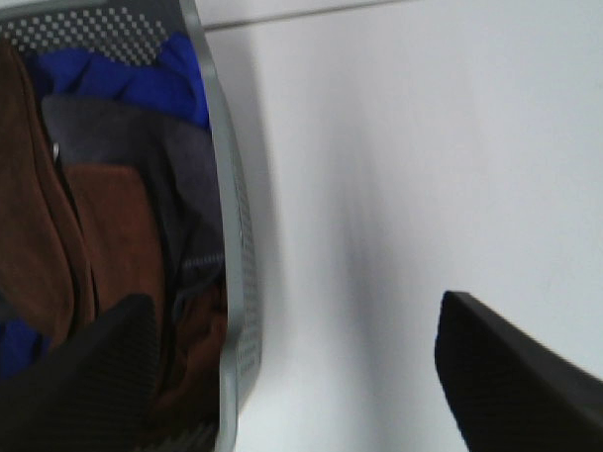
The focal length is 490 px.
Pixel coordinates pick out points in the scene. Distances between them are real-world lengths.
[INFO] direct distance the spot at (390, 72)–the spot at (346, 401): 32.1 cm
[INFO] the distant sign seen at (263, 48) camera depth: Not in view
